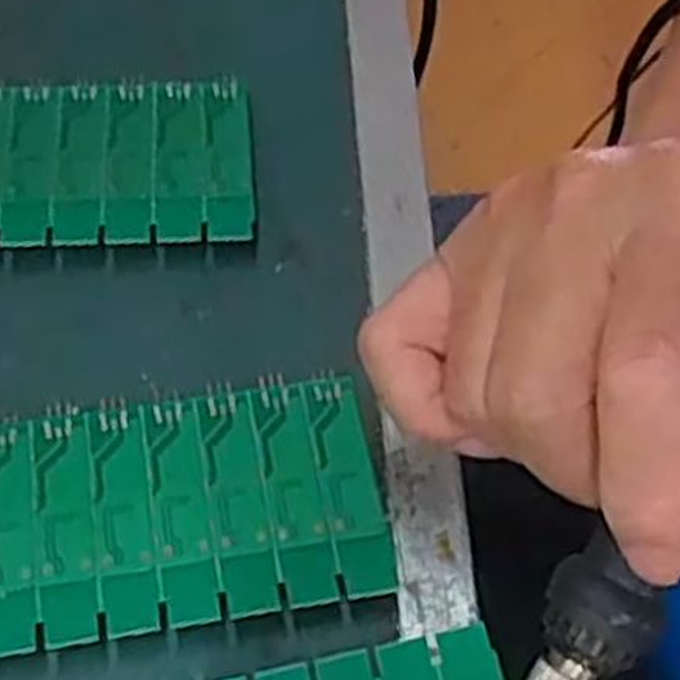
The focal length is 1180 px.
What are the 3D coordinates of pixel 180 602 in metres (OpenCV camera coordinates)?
(-0.037, 0.062, 0.274)

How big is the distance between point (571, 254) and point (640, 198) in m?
0.017

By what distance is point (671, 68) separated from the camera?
1.042 feet

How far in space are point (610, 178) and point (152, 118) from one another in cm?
16.5

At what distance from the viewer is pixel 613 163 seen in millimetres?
234

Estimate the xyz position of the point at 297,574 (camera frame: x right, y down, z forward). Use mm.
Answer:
(-10, 56, 279)

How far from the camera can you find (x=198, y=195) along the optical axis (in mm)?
333

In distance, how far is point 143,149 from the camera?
0.343m

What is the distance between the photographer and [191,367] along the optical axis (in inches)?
12.55

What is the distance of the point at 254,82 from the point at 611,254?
17.9 cm

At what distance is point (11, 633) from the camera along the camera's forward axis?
268 millimetres

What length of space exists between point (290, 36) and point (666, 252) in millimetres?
203

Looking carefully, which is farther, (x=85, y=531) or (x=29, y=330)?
(x=29, y=330)

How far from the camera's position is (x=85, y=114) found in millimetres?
350

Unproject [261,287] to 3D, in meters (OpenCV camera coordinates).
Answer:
(-0.022, -0.015, 0.333)

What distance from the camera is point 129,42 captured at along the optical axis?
0.383 meters

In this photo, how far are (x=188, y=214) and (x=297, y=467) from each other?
3.21 inches

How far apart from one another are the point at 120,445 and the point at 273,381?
0.044 meters

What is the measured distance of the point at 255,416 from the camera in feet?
1.003
